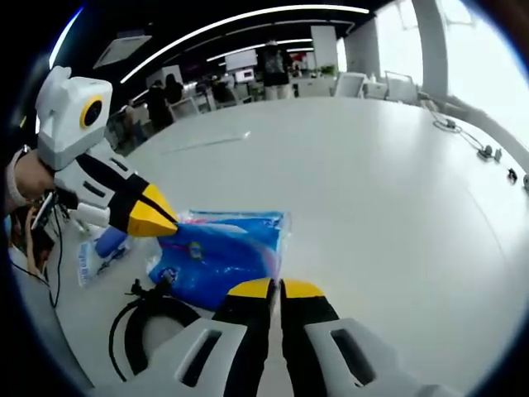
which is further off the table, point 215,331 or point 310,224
Point 215,331.
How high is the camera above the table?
5.4 inches.
